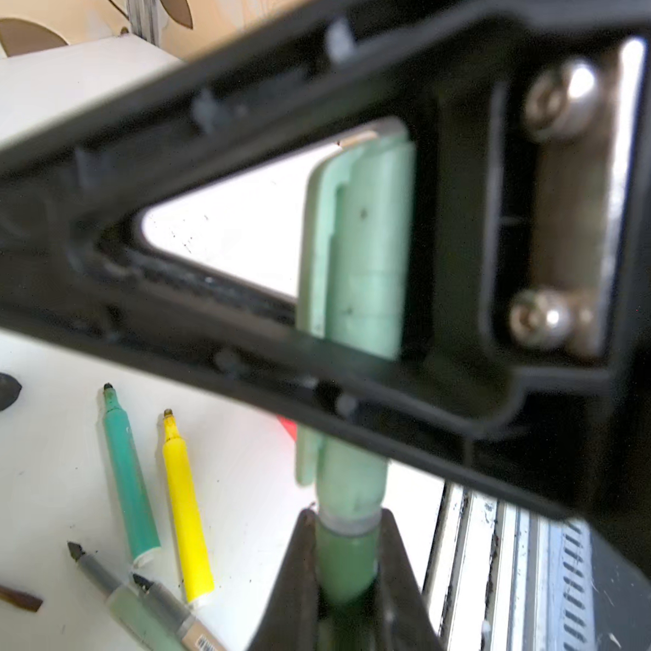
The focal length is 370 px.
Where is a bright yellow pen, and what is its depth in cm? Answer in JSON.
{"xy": [194, 562], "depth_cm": 22.2}
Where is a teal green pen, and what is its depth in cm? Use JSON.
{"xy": [143, 539], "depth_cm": 22.0}
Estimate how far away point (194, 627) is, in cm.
20.7
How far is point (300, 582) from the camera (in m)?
0.069
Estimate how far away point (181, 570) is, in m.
0.227
